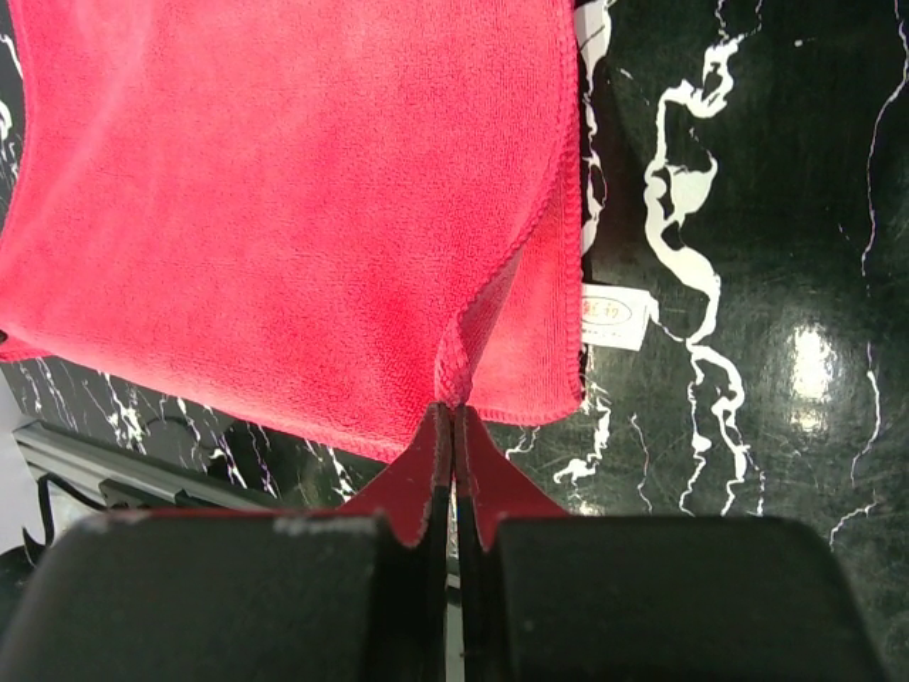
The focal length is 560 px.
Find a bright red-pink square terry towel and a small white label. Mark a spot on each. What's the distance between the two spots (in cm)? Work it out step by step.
Bright red-pink square terry towel: pixel (294, 213), depth ≈ 23.1 cm
Small white label: pixel (617, 313), depth ≈ 21.6 cm
Gap in the image plane ≈ 13.6 cm
Depth gap = 23.1 - 21.6 = 1.5 cm
Distance = √(gap in the image plane² + depth gap²) = √(13.6² + 1.5²) = 13.7 cm
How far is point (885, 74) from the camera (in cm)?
15.0
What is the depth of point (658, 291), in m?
0.20
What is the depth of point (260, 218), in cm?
23.8
